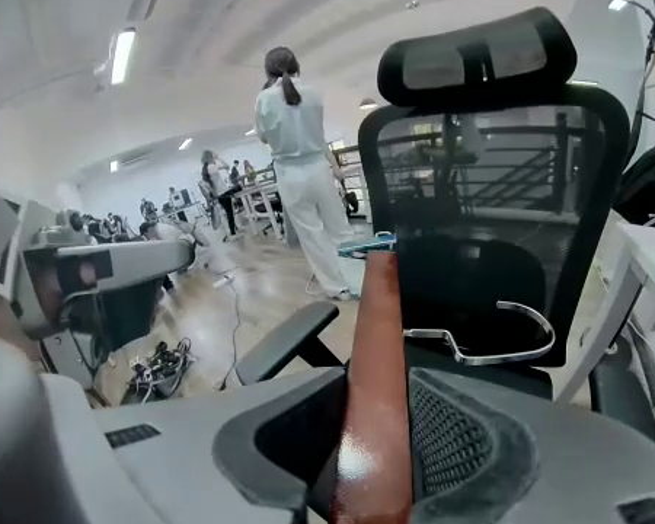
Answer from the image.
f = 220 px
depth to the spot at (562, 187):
21.6 cm.
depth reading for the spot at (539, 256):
26.9 cm.
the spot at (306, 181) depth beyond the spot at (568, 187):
99.4 cm.
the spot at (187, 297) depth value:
233.7 cm.
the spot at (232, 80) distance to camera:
398.6 cm.
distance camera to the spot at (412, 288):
47.9 cm.
